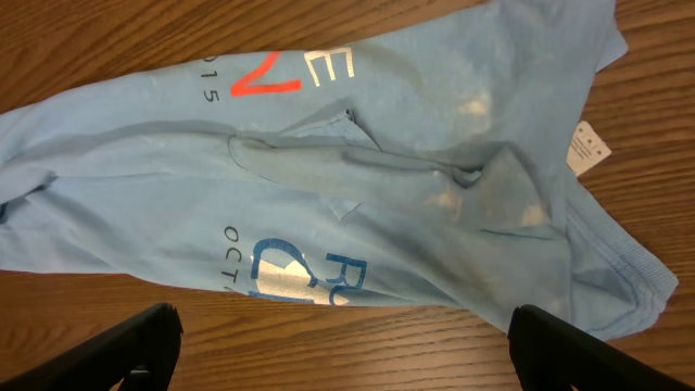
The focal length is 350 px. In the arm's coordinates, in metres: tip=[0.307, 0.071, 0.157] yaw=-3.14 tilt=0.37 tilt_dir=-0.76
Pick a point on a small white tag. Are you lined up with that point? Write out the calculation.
Small white tag: pixel (590, 151)
Where the gripper would land: (406, 206)
Error right in the image ≈ 0.110 m
Error up in the image ≈ 0.040 m
Image right, in the arm's axes = (cos(yaw), sin(yaw)) = (cos(-3.14), sin(-3.14)) = (-1.000, -0.002)
Image up, in the arm's axes = (-sin(yaw), cos(yaw)) = (0.002, -1.000)
Move = error right × image right + error up × image up = 0.110 × (-1.000, -0.002) + 0.040 × (0.002, -1.000) = (-0.110, -0.040) m
Goal = tip + move = (0.307, 0.071) + (-0.110, -0.040) = (0.197, 0.031) m
Distance to move = √((-0.110)² + (-0.040)²) = 0.117 m
Lined up (within 0.02 m)? 0.117 ≥ 0.02, so no
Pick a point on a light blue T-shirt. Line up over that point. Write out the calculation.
Light blue T-shirt: pixel (343, 175)
Where the gripper would land: (406, 206)
Error right in the image ≈ -0.042 m
Error up in the image ≈ 0.021 m
Image right, in the arm's axes = (cos(yaw), sin(yaw)) = (cos(-3.14), sin(-3.14)) = (-1.000, -0.002)
Image up, in the arm's axes = (-sin(yaw), cos(yaw)) = (0.002, -1.000)
Move = error right × image right + error up × image up = -0.042 × (-1.000, -0.002) + 0.021 × (0.002, -1.000) = (0.042, -0.021) m
Goal = tip + move = (0.307, 0.071) + (0.042, -0.021) = (0.349, 0.050) m
Distance to move = √(0.042² + (-0.021)²) = 0.047 m
Lined up to begin with (within 0.02 m)? 0.047 ≥ 0.02, so no
